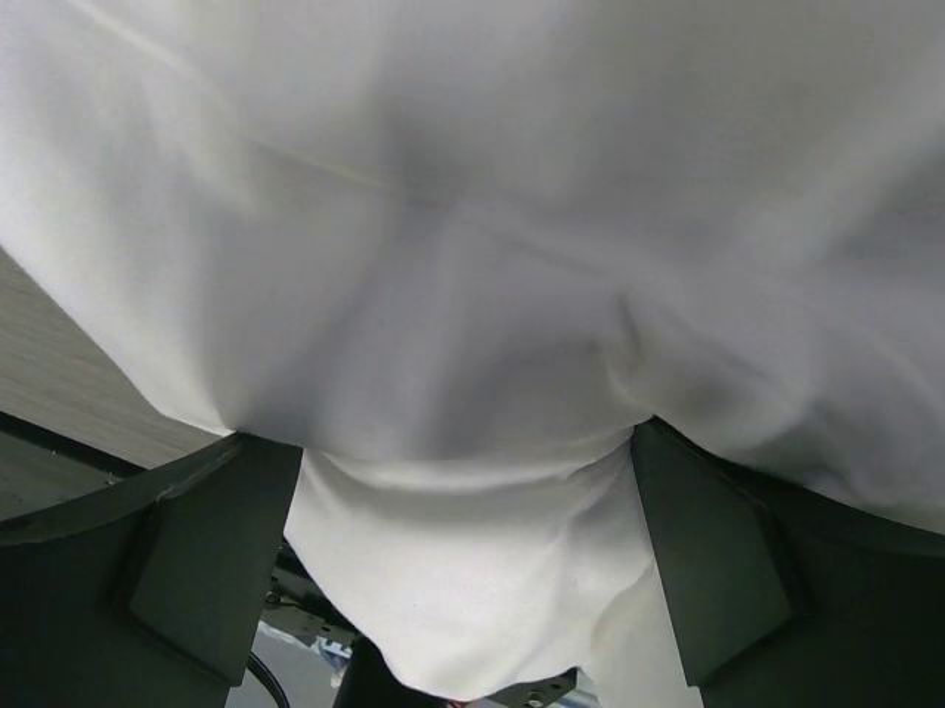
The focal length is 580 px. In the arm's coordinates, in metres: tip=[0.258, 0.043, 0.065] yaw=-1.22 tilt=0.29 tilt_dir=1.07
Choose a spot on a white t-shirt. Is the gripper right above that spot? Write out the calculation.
White t-shirt: pixel (431, 244)
Going straight down, the gripper lands at: (463, 423)
Error right in the picture: about -0.002 m
Error up in the picture: about 0.058 m
Picture right, in the arm's axes = (cos(yaw), sin(yaw)) = (cos(-1.22), sin(-1.22)) = (0.344, -0.939)
Picture up, in the arm's axes = (-sin(yaw), cos(yaw)) = (0.939, 0.344)
Move = error right * picture right + error up * picture up = -0.002 * (0.344, -0.939) + 0.058 * (0.939, 0.344) = (0.054, 0.022) m
Target = tip + move = (0.258, 0.043) + (0.054, 0.022) = (0.312, 0.065) m
Distance to move = sqrt(0.054^2 + 0.022^2) = 0.058 m
Lined up (within 0.02 m)? 0.058 >= 0.02, so no
